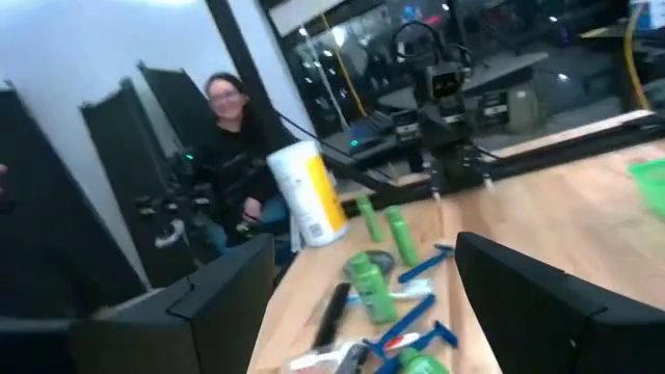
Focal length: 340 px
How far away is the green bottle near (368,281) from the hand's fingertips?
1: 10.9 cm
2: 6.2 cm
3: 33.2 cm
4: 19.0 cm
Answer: 3
